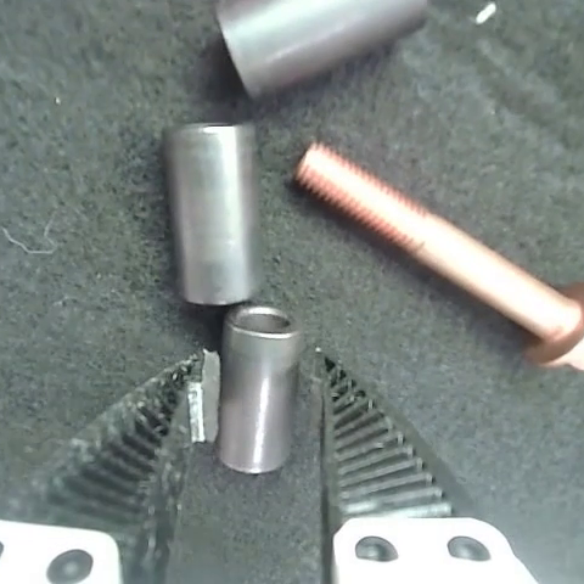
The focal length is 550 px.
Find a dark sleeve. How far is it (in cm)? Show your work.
Position in the image: (257, 403)
Opposite edges: (254, 474), (265, 305)
Apparent size = sqrt((265 - 254)^2 + (474 - 305)^2) = 169 px
Actual size ≈ 3.8 cm
Distance from the camera = focal length * actual size / apparent size = 550 * 3.8 / 169 = 12.4 cm
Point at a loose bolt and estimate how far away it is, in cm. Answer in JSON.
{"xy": [449, 256], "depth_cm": 11.9}
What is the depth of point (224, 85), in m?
0.12
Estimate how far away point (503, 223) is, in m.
0.13
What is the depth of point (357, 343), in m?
0.14
